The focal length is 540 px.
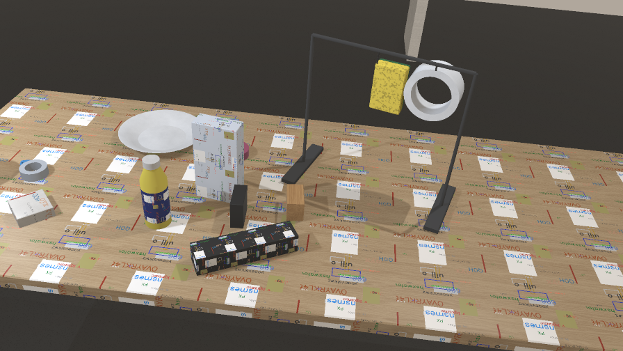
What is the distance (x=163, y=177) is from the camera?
974mm

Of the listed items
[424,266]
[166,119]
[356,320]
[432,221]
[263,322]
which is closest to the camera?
[356,320]

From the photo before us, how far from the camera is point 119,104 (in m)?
1.39

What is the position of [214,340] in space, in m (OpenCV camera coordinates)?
(-0.338, 0.575, 1.890)

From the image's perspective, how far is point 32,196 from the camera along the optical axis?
1039mm

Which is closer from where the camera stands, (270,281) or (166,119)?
(270,281)

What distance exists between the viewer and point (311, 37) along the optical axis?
1.04 meters

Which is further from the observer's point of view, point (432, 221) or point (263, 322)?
point (263, 322)

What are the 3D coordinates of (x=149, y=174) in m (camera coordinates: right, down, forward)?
(-0.286, -0.002, 0.957)

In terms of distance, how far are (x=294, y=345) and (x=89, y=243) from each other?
1.09 m

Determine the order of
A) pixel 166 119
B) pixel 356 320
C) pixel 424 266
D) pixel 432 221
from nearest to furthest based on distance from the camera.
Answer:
pixel 356 320 → pixel 424 266 → pixel 432 221 → pixel 166 119

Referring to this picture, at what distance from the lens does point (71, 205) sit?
1058 mm

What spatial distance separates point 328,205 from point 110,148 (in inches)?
20.33

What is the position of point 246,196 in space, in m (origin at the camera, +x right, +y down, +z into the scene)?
(-0.126, 0.040, 1.054)

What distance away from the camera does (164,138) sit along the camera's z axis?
4.154 ft

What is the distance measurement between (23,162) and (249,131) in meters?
0.50

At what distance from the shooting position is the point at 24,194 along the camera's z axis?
41.04 inches

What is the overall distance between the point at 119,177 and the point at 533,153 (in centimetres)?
97.1

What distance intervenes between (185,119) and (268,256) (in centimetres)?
50.1

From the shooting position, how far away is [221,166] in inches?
41.32

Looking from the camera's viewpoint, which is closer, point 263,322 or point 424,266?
point 424,266

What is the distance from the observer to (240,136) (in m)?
1.03

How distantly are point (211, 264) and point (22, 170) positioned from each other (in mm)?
480
